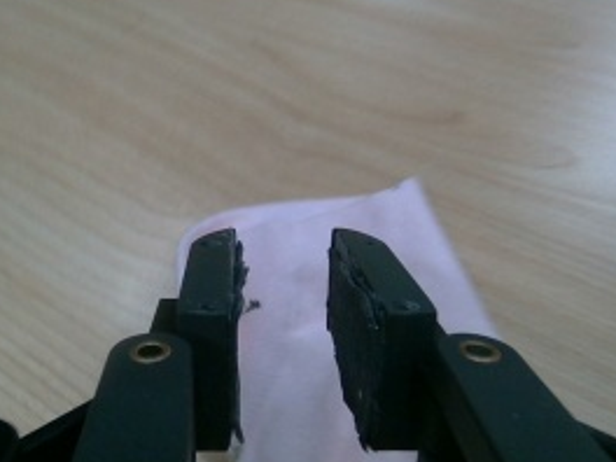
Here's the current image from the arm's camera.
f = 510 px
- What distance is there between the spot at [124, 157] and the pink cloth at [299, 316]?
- About 0.096 m.
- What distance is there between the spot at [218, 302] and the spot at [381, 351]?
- About 0.026 m.
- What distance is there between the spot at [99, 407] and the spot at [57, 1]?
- About 0.266 m.
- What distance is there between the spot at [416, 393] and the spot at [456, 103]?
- About 0.155 m.
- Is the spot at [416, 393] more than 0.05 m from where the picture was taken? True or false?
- True.
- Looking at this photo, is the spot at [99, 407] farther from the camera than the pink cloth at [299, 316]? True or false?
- False.
